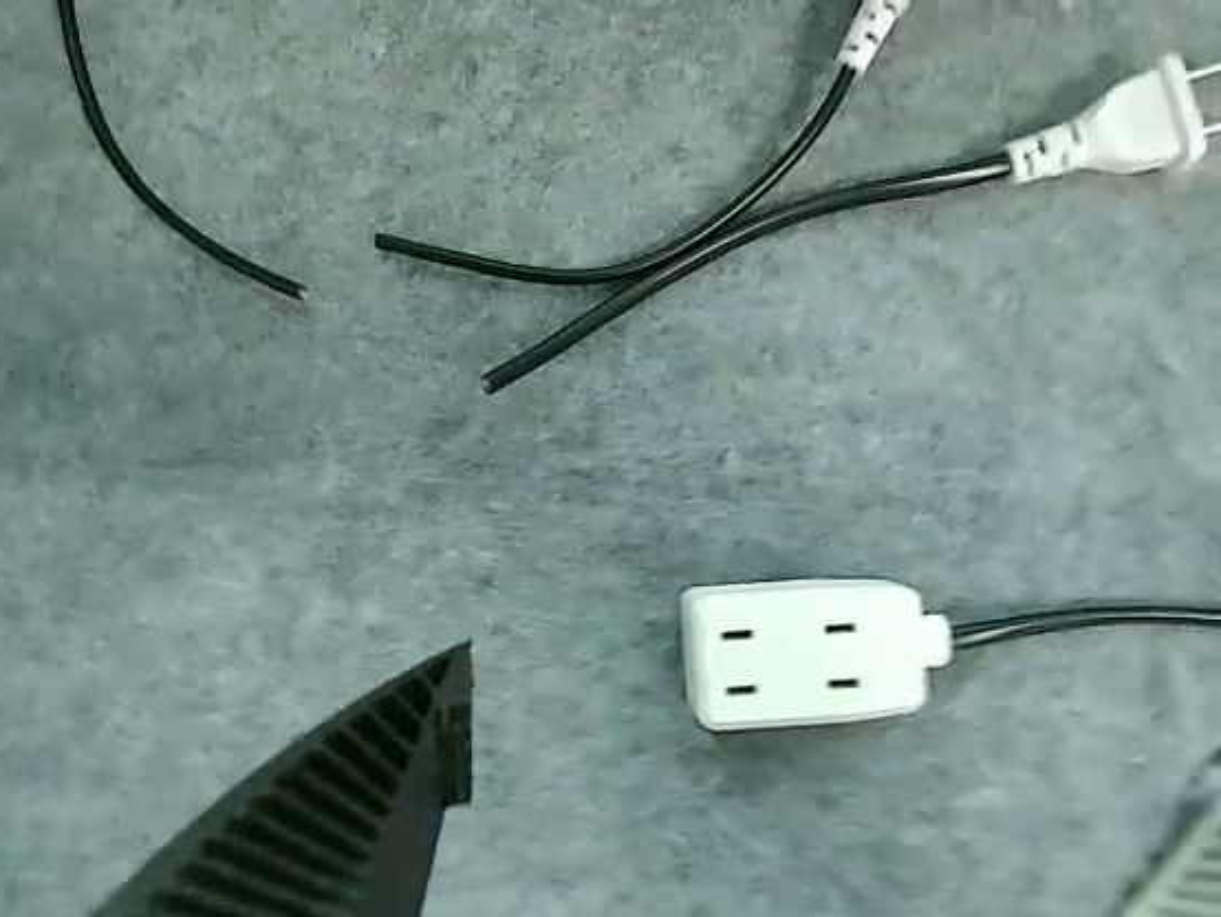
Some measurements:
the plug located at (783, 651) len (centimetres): 5.8
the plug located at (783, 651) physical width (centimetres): 3.0
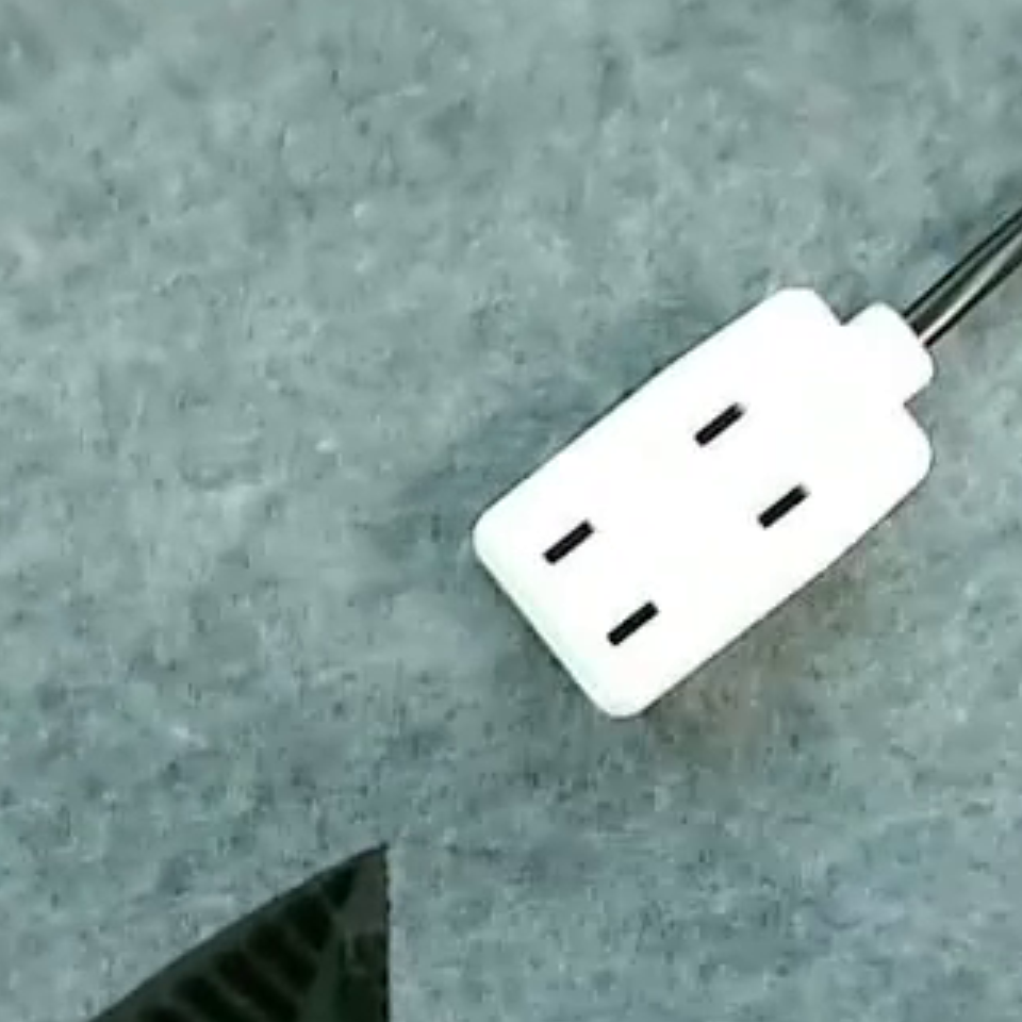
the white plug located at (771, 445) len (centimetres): 5.5
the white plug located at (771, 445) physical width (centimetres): 2.9
